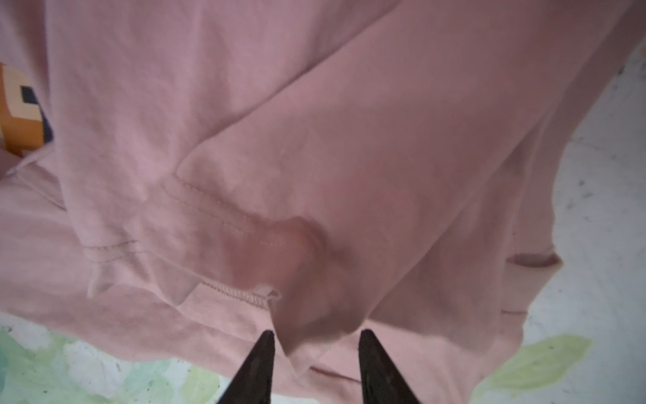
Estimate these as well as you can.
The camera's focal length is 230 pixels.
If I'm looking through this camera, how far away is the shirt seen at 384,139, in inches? 3.3 in
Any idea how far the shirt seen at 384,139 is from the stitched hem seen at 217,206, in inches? 2.7 in
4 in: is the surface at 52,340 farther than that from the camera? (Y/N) Y
